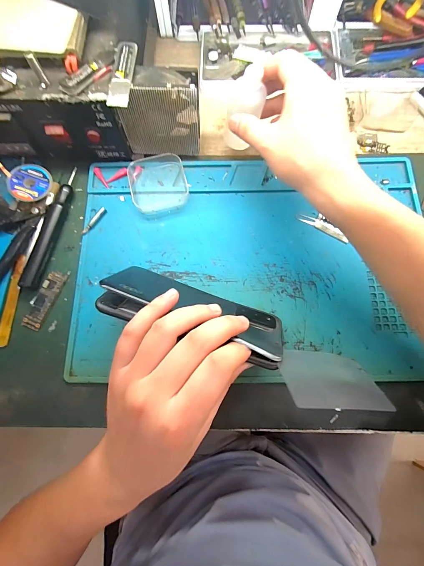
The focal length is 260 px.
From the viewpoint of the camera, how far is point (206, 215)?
30.4 centimetres

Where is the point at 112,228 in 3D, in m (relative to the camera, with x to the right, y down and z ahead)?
(-0.113, -0.062, 0.299)

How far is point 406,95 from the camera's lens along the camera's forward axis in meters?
0.34

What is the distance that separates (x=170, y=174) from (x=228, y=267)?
13.3 cm

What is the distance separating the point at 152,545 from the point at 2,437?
1026 millimetres

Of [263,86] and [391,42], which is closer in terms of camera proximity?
[263,86]

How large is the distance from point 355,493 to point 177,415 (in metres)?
0.47

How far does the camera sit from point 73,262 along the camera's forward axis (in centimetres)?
29.5

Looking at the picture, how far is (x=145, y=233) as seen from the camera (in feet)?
0.97

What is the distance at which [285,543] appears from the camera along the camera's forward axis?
0.894 feet

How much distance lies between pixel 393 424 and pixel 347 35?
1.535 ft

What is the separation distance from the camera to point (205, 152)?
12.93 inches

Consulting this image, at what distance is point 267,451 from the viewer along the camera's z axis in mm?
449

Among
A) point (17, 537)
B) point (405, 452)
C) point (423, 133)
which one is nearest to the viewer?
point (17, 537)

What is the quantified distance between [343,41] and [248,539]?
60.3cm

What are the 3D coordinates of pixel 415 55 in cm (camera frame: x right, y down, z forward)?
(26.8, -29.9, 34.9)

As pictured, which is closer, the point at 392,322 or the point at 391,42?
the point at 392,322

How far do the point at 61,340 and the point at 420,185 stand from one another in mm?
432

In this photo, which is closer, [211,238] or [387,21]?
[211,238]

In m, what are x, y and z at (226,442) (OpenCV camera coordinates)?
(0.024, 0.268, 0.446)

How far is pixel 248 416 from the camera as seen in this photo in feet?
0.84

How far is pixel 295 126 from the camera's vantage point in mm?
208

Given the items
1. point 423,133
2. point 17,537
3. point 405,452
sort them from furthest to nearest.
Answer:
1. point 405,452
2. point 423,133
3. point 17,537
